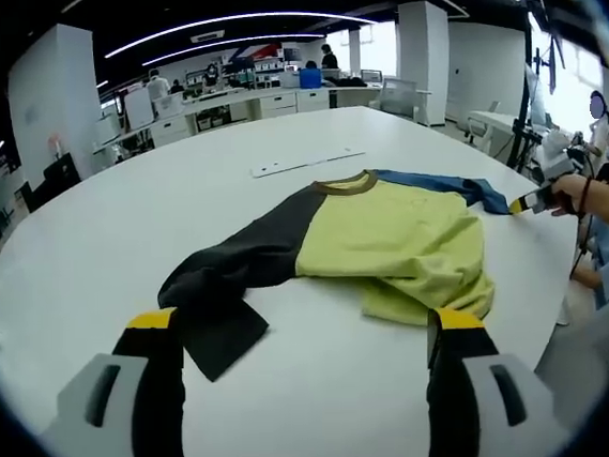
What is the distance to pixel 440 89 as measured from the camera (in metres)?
3.231

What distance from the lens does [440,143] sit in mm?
622

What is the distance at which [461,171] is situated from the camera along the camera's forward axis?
46.3 cm

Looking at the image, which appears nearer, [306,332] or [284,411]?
[284,411]

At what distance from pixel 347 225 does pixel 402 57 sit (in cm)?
499.6

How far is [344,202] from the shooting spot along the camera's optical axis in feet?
1.242

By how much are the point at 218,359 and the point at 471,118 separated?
3.267 meters

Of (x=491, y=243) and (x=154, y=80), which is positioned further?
(x=154, y=80)

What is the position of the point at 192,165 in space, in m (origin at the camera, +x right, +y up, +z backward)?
(-0.332, 0.184, -0.590)

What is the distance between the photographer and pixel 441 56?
9.136ft

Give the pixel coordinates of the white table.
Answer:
(78,255)

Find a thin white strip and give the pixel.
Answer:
[308,162]

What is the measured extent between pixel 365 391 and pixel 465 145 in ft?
2.720

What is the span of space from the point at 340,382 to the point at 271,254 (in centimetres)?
17.3

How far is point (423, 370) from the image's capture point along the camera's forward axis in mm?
162

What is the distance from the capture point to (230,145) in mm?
692

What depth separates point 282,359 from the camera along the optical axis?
0.626ft

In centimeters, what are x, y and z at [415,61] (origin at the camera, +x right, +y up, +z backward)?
(218.4, 319.8, -309.0)

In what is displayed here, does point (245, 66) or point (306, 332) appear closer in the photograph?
point (306, 332)
